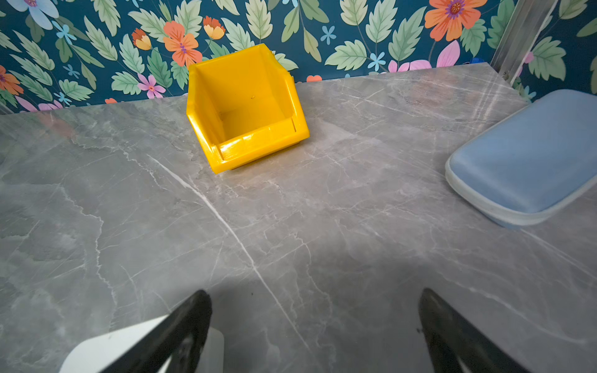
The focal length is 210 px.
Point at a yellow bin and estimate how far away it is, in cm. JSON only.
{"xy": [245, 115], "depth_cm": 34.6}
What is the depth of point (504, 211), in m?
0.160
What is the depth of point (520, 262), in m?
0.159
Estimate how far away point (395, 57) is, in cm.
37.7
